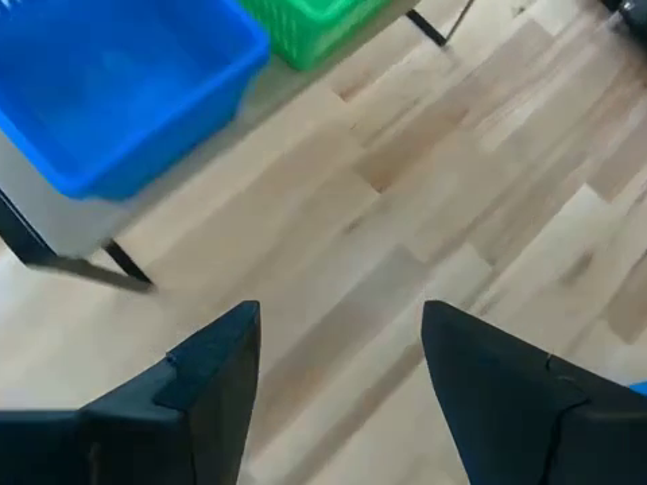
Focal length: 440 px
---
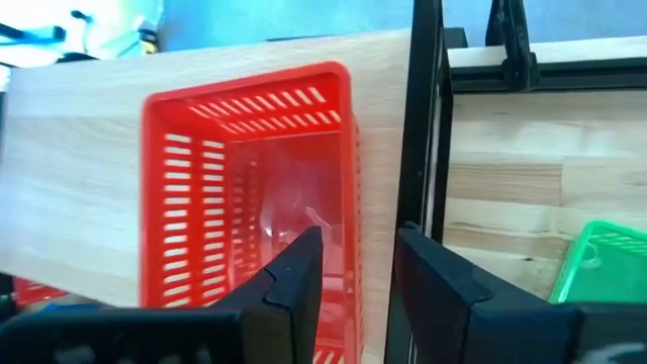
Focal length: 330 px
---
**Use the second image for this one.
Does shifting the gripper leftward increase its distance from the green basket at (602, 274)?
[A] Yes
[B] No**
A

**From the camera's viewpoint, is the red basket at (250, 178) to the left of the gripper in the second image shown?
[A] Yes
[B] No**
A

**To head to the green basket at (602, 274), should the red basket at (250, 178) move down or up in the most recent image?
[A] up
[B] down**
B

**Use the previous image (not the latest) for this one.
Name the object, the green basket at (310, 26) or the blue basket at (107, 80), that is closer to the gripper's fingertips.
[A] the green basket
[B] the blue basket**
A

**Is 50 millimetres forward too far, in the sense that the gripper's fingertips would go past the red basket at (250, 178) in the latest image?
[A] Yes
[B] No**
B

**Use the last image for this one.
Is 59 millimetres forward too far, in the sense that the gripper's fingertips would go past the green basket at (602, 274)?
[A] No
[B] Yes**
A

